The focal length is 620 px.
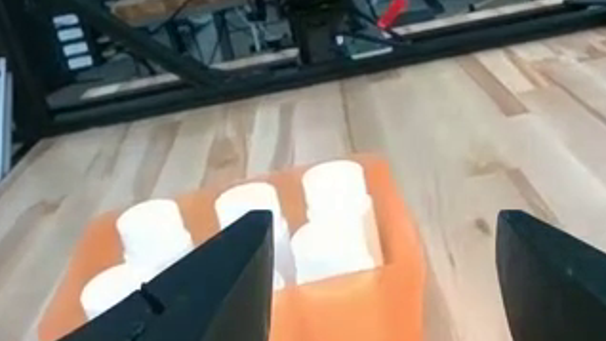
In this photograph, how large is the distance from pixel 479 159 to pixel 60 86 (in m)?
0.627

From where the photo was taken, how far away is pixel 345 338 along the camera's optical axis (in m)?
0.291

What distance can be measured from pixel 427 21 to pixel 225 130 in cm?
32.4

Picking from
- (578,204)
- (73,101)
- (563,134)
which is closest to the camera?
(578,204)

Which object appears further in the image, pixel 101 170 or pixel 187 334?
pixel 101 170

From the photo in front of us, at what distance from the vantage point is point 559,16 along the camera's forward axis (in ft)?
2.416

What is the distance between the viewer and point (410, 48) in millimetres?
736

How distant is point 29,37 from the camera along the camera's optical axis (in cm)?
77.9

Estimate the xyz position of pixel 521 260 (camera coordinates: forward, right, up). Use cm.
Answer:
(9.5, 3.4, -1.4)

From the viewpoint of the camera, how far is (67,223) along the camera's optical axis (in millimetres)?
546

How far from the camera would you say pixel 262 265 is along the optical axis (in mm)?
92

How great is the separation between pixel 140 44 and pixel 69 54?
0.195 m

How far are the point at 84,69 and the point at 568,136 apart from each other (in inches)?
26.47

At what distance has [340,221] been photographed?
290mm

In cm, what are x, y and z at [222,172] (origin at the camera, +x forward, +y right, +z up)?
(57.2, -7.3, -0.1)

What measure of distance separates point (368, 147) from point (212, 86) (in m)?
0.284

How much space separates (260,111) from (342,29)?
14.3 centimetres

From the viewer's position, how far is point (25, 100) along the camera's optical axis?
75.5 centimetres

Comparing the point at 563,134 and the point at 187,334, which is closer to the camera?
the point at 187,334

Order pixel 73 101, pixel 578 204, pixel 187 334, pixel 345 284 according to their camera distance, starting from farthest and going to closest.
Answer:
1. pixel 73 101
2. pixel 578 204
3. pixel 345 284
4. pixel 187 334

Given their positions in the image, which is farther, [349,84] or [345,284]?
[349,84]

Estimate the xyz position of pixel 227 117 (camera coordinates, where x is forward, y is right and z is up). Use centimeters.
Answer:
(70.7, -8.4, 6.1)

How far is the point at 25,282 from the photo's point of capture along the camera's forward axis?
47.0 cm
